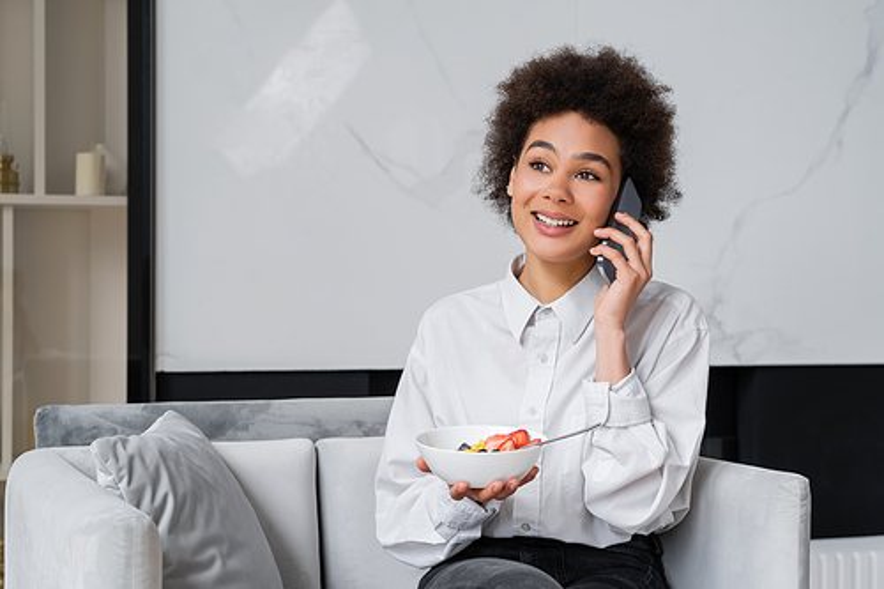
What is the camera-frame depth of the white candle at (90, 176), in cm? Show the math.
Edges: (90, 151), (90, 195)
Real size across the line of sight ≈ 11.2 cm
Size in pixels = 195 - 151 = 44 px
Focal length ≈ 820 px
Distance = focal length × real size / size in pixels = 820 × 11.2 / 44 = 208.7 cm
